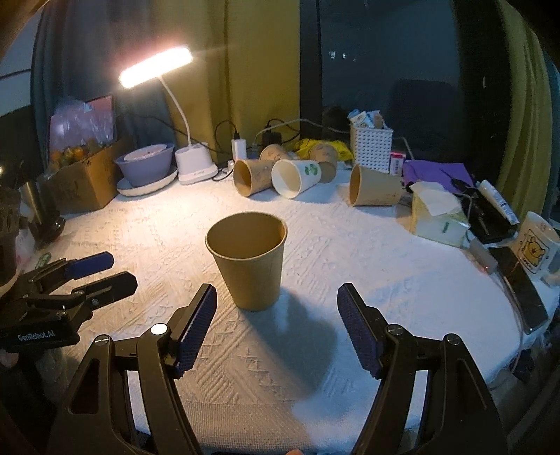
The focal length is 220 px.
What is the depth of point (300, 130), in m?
0.559
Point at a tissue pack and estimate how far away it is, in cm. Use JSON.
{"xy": [438, 217], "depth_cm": 25.0}
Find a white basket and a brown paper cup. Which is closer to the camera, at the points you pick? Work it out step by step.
White basket: pixel (371, 144), depth ≈ 46.7 cm
Brown paper cup: pixel (249, 260), depth ≈ 15.2 cm
Depths: 15.2 < 46.7
Closer to the camera: brown paper cup
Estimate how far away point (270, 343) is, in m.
0.165
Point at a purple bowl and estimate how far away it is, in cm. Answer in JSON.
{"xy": [145, 168], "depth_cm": 42.4}
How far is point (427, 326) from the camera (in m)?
0.160
